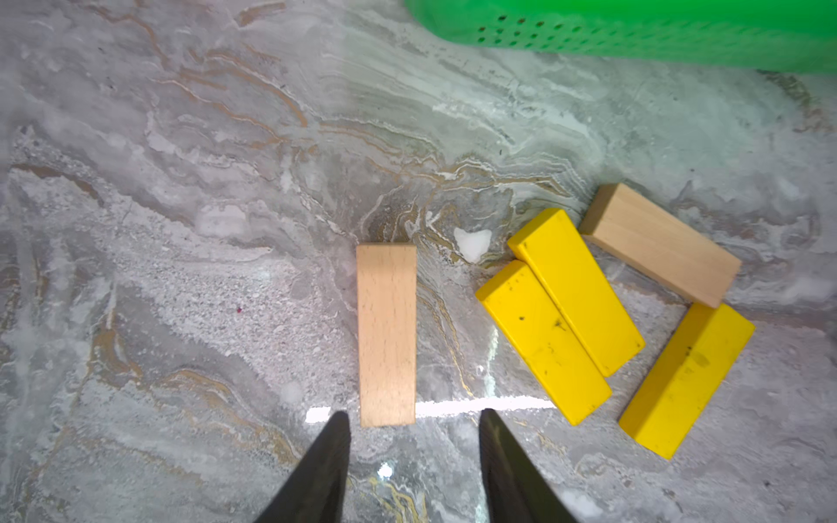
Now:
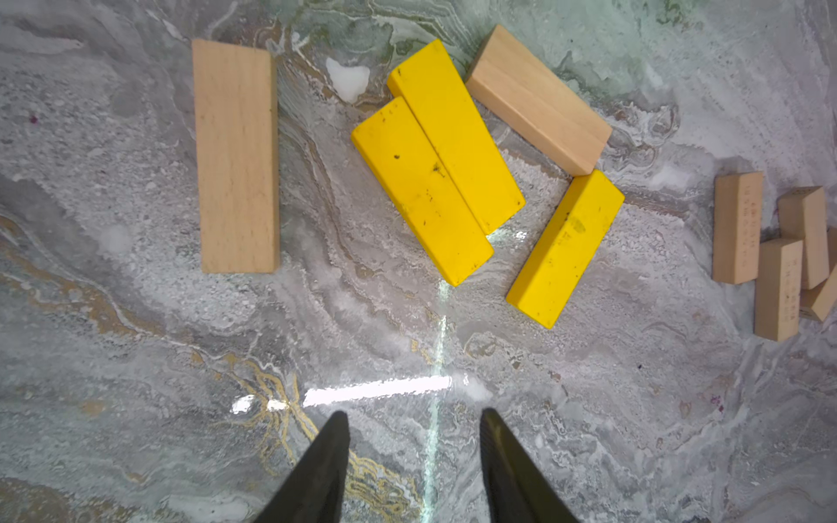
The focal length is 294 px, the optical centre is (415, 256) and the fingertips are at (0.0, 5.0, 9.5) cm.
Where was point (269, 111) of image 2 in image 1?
[414, 295]
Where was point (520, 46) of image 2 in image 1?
[643, 200]
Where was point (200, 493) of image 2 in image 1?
out of view
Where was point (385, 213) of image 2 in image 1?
[503, 353]
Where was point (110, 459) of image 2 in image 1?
out of view
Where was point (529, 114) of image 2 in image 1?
[650, 262]
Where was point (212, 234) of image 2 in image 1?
[368, 396]
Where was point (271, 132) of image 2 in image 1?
[415, 310]
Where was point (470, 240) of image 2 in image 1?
[589, 384]
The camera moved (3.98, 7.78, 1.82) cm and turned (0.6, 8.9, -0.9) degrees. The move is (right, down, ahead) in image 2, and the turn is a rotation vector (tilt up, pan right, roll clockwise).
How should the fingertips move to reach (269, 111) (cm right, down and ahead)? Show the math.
Match in image 1: (414, 295)
Lens distortion: small
Without the rotation = (414, 295) rotated by (-0.6, -8.9, 0.9) degrees = (367, 298)
Parallax in y = 298 - 111 = 187 px
Pixels from centre = 298 - 256 = 42 px
Depth = (focal length * move down - pixels from centre * move ahead) / parallax = (294 * 7.78 - 42 * 1.82) / 187 = (2287.32 - 76.44) / 187 = 2210.88 / 187 = 11.8 cm
Right of the camera ≈ -5.9 cm
Down from the camera ≈ -5.5 cm
Offset = (right, down, depth) - fingertips = (-5.9, -5.5, 11.8) - (0.0, 5.0, 9.5) = (-5.9, -10.5, 2.3) cm
Between the fingers? no
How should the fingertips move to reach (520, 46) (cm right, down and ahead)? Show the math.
Match in image 1: (643, 200)
Lens distortion: small
Without the rotation = (643, 200) rotated by (-0.6, -8.9, 0.9) degrees = (578, 211)
Parallax in y = 211 - 46 = 165 px
Pixels from centre = 211 - 256 = -45 px
Depth = (focal length * move down - pixels from centre * move ahead) / parallax = (294 * 7.78 - (-45) * 1.82) / 165 = (2287.32 - (-81.9)) / 165 = 2369.22 / 165 = 14.4 cm
Right of the camera ≈ 5.2 cm
Down from the camera ≈ -9.7 cm
Offset = (right, down, depth) - fingertips = (5.2, -9.7, 14.4) - (0.0, 5.0, 9.5) = (5.2, -14.7, 4.9) cm
Between the fingers? no
